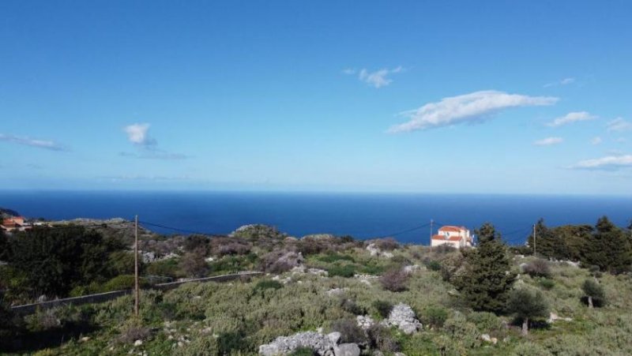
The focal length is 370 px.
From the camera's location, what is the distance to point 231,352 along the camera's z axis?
36.3ft

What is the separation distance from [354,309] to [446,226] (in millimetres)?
51150

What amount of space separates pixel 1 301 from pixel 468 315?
696 inches

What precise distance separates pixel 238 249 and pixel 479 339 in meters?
24.3

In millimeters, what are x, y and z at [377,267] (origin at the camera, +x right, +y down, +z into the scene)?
(4770, 6955, 28672)

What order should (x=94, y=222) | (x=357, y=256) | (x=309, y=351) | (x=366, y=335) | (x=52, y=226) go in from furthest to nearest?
(x=94, y=222)
(x=357, y=256)
(x=52, y=226)
(x=366, y=335)
(x=309, y=351)

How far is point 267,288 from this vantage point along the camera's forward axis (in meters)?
19.5

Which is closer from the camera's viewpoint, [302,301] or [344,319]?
[344,319]

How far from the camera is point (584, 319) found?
650 inches

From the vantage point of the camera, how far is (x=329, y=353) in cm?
1134

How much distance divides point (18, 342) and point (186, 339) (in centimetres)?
505

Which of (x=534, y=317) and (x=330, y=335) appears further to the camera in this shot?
(x=534, y=317)

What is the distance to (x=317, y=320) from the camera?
14.3m

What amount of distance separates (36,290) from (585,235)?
48888mm

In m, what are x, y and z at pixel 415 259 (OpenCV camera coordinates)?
(8.98, 7.31, 33.06)

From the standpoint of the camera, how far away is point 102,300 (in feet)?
55.8

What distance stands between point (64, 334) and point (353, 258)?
22942 millimetres

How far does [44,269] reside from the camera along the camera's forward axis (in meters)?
18.3

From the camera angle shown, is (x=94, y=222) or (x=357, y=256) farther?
(x=94, y=222)

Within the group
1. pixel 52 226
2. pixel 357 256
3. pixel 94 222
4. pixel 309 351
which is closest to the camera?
pixel 309 351

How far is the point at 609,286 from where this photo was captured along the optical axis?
23859 millimetres

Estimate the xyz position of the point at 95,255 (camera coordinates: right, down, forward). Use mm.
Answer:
(-12290, 4309, 20484)

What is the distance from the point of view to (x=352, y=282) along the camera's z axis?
21.5 m
